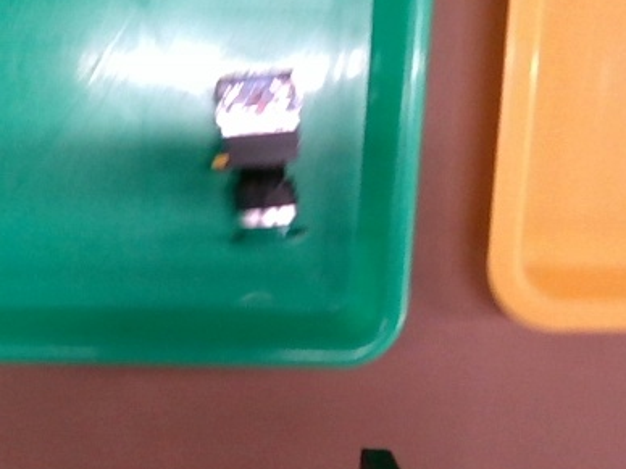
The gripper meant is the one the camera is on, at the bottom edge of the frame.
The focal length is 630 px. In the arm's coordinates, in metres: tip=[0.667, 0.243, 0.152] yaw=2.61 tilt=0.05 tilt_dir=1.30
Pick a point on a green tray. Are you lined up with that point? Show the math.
Green tray: at (52, 5)
Spot straight below the gripper: (194, 306)
Offset right in the picture ≈ -0.062 m
Offset up in the picture ≈ 0.145 m
Picture right, in the arm's axes = (cos(yaw), sin(yaw)) = (cos(2.61), sin(2.61)) = (-0.862, 0.507)
Picture up, in the arm's axes = (-sin(yaw), cos(yaw)) = (-0.507, -0.862)
Move = offset right × picture right + offset up × picture up = -0.062 × (-0.862, 0.507) + 0.145 × (-0.507, -0.862) = (-0.020, -0.156) m
Target = tip + move = (0.667, 0.243) + (-0.020, -0.156) = (0.647, 0.087) m
Distance to move = √((-0.020)² + (-0.156)²) = 0.157 m
Lined up (within 0.02 m)? 0.157 ≥ 0.02, so no
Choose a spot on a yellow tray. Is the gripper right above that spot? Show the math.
Yellow tray: at (615, 166)
Spot straight below the gripper: (194, 306)
Offset right in the picture ≈ 0.208 m
Offset up in the picture ≈ 0.068 m
Picture right, in the arm's axes = (cos(yaw), sin(yaw)) = (cos(2.61), sin(2.61)) = (-0.862, 0.507)
Picture up, in the arm's axes = (-sin(yaw), cos(yaw)) = (-0.507, -0.862)
Move = offset right × picture right + offset up × picture up = 0.208 × (-0.862, 0.507) + 0.068 × (-0.507, -0.862) = (-0.214, 0.047) m
Target = tip + move = (0.667, 0.243) + (-0.214, 0.047) = (0.453, 0.290) m
Distance to move = √((-0.214)² + 0.047²) = 0.219 m
Lined up (within 0.02 m)? 0.219 ≥ 0.02, so no
